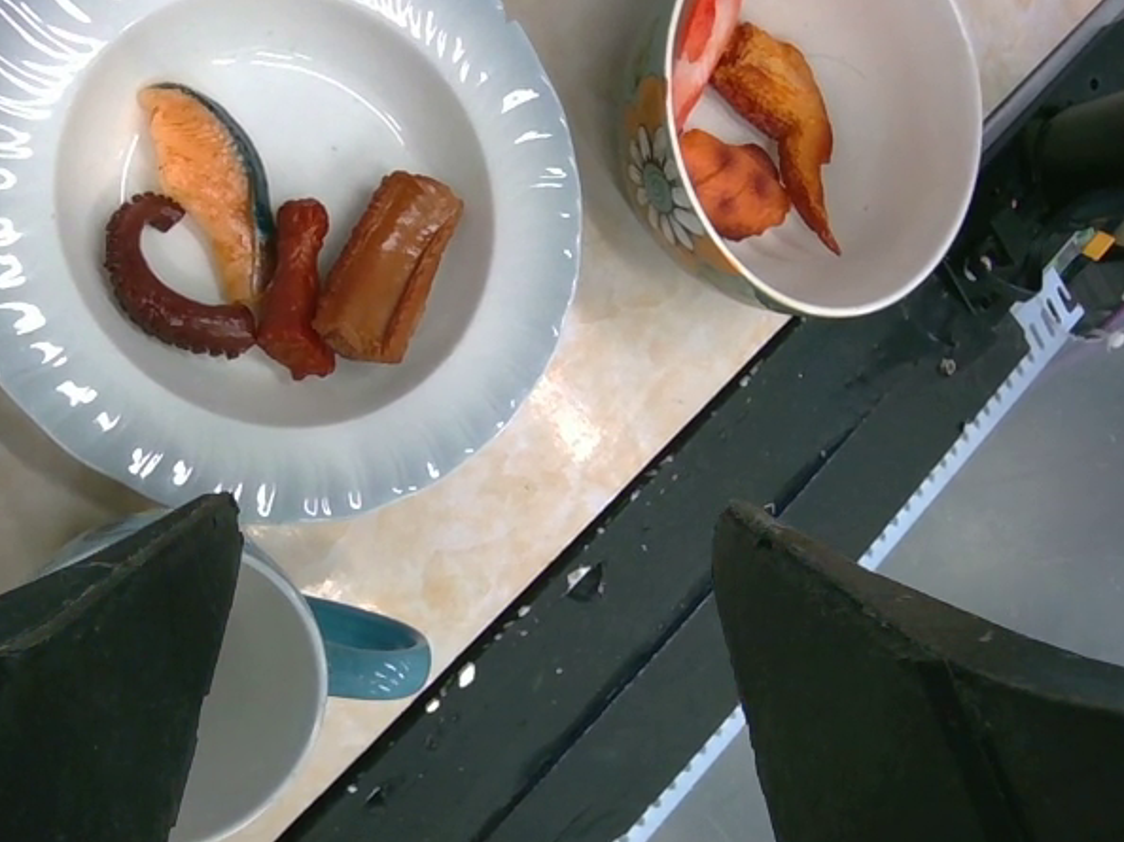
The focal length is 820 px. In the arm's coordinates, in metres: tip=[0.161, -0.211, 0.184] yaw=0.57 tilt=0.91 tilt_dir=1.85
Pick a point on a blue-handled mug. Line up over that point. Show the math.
Blue-handled mug: pixel (311, 648)
Spot straight below the gripper: (327, 469)
Error right in the image ≈ -0.017 m
Error up in the image ≈ -0.041 m
Image right, in the arm's axes = (cos(yaw), sin(yaw)) = (cos(0.57), sin(0.57)) = (0.842, 0.540)
Image up, in the arm's axes = (-sin(yaw), cos(yaw)) = (-0.540, 0.842)
Move = error right × image right + error up × image up = -0.017 × (0.842, 0.540) + (-0.041) × (-0.540, 0.842) = (0.008, -0.044) m
Target = tip + move = (0.161, -0.211) + (0.008, -0.044) = (0.169, -0.255) m
Length of the move = √(0.008² + (-0.044)²) = 0.045 m
Lined up before moving (within 0.02 m)? 0.045 ≥ 0.02, so no
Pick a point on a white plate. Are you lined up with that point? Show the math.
White plate: pixel (368, 61)
Spot straight below the gripper: (327, 469)
Error right in the image ≈ 0.017 m
Error up in the image ≈ 0.145 m
Image right, in the arm's axes = (cos(yaw), sin(yaw)) = (cos(0.57), sin(0.57)) = (0.842, 0.540)
Image up, in the arm's axes = (-sin(yaw), cos(yaw)) = (-0.540, 0.842)
Move = error right × image right + error up × image up = 0.017 × (0.842, 0.540) + 0.145 × (-0.540, 0.842) = (-0.064, 0.131) m
Target = tip + move = (0.161, -0.211) + (-0.064, 0.131) = (0.097, -0.080) m
Length of the move = √((-0.064)² + 0.131²) = 0.146 m
Lined up (within 0.02 m)? 0.146 ≥ 0.02, so no
